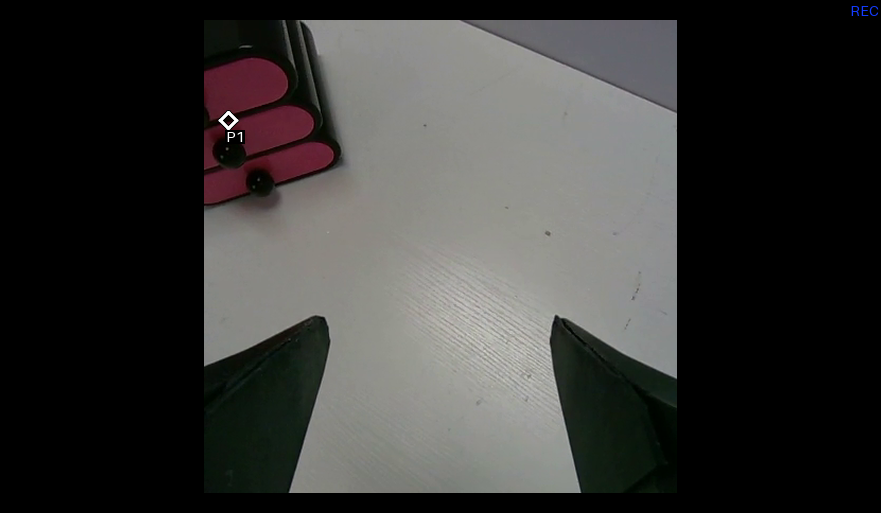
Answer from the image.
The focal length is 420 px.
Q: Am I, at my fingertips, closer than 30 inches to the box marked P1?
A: yes
